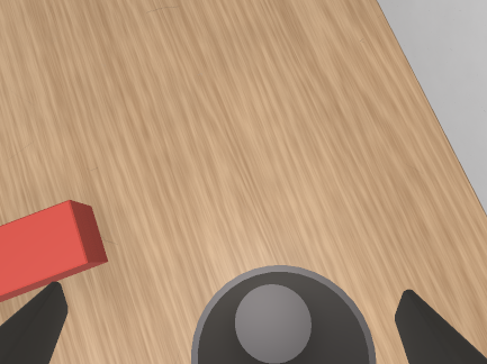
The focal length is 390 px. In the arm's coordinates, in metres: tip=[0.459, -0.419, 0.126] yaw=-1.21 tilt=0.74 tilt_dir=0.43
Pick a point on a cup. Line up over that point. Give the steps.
Cup: pixel (282, 336)
Going straight down, the gripper lands at: (238, 284)
Offset right in the picture ≈ 0.027 m
Offset up in the picture ≈ -0.039 m
Picture right, in the arm's axes = (cos(yaw), sin(yaw)) = (cos(-1.21), sin(-1.21)) = (0.353, -0.936)
Picture up, in the arm's axes = (-sin(yaw), cos(yaw)) = (0.936, 0.353)
Move = offset right × picture right + offset up × picture up = 0.027 × (0.353, -0.936) + (-0.039) × (0.936, 0.353) = (-0.027, -0.039) m
New position = tip + move = (0.459, -0.419) + (-0.027, -0.039) = (0.432, -0.458) m
Distance to move = √((-0.027)² + (-0.039)²) = 0.047 m
Lined up already (within 0.02 m)? 0.047 ≥ 0.02, so no
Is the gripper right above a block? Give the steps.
Block: pixel (22, 255)
Going straight down, the gripper lands at: (238, 284)
Offset right in the picture ≈ -0.140 m
Offset up in the picture ≈ 0.010 m
Picture right, in the arm's axes = (cos(yaw), sin(yaw)) = (cos(-1.21), sin(-1.21)) = (0.353, -0.936)
Picture up, in the arm's axes = (-sin(yaw), cos(yaw)) = (0.936, 0.353)
Move = offset right × picture right + offset up × picture up = -0.140 × (0.353, -0.936) + 0.010 × (0.936, 0.353) = (-0.040, 0.135) m
New position = tip + move = (0.459, -0.419) + (-0.040, 0.135) = (0.419, -0.284) m
Distance to move = √((-0.040)² + 0.135²) = 0.141 m
Lined up (within 0.02 m)? 0.141 ≥ 0.02, so no
